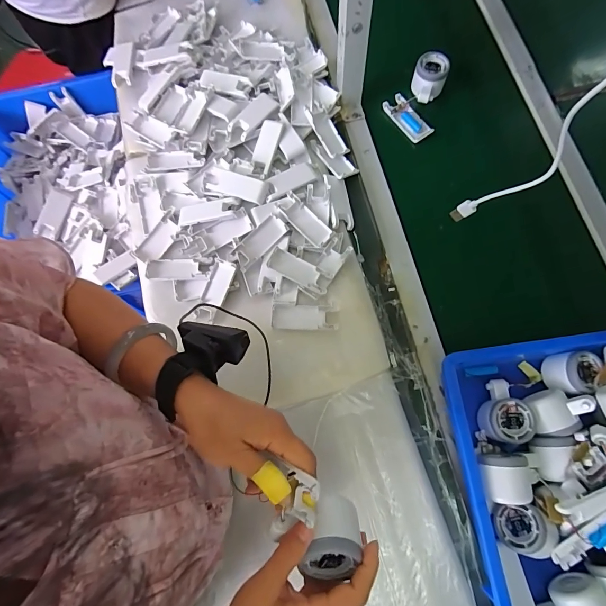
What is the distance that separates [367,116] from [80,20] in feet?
2.020

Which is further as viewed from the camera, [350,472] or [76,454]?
[350,472]

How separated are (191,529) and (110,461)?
109mm

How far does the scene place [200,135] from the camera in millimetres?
629

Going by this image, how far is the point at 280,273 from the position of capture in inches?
22.27

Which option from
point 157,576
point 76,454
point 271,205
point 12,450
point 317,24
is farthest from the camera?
point 317,24

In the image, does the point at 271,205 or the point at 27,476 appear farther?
the point at 271,205

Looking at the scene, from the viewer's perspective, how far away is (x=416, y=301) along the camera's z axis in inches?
22.66

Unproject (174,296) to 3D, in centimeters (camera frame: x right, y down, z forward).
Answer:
(-21.0, -1.0, 58.6)

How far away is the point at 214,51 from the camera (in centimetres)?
71.2

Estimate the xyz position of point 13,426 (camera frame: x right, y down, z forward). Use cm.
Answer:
(-16.7, 7.2, 20.6)

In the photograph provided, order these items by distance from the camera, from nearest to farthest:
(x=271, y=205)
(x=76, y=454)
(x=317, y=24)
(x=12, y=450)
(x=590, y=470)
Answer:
(x=12, y=450), (x=76, y=454), (x=590, y=470), (x=271, y=205), (x=317, y=24)

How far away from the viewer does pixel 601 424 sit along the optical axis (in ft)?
1.462

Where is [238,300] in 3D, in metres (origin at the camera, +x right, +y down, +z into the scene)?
(-0.103, -0.003, 0.572)

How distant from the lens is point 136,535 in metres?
0.255

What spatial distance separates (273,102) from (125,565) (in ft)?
2.248

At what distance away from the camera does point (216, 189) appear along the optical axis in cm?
60.3

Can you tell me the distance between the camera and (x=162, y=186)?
2.011ft

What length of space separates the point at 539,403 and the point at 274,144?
1.892 ft

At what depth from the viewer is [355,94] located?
0.658m

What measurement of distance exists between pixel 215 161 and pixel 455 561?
705 millimetres

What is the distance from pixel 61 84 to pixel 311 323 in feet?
2.557

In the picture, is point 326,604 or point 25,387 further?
point 326,604
